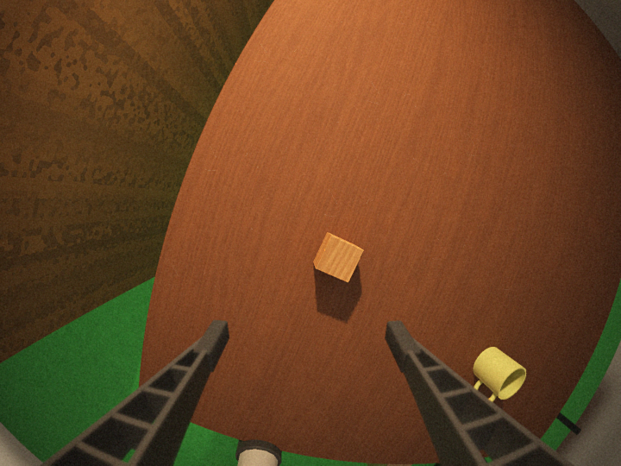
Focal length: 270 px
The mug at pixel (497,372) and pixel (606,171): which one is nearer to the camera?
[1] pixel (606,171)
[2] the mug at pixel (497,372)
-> 2
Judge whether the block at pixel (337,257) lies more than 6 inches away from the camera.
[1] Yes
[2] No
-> 1
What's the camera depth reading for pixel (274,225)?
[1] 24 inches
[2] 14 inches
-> 2
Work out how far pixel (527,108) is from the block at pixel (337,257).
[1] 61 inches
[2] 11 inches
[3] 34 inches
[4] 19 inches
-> 4
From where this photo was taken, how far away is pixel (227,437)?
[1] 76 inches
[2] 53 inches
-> 2
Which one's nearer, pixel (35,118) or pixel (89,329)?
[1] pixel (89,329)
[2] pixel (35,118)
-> 2
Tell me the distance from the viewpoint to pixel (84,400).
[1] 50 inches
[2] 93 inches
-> 1
